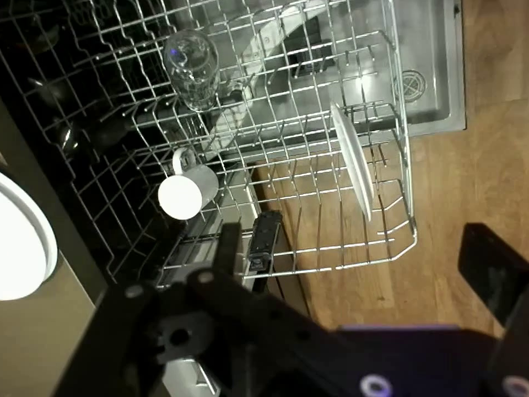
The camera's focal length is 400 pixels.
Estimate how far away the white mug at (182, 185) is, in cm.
76.7
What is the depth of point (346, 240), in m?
1.59
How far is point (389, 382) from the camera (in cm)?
7.1
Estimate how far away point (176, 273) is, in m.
0.75
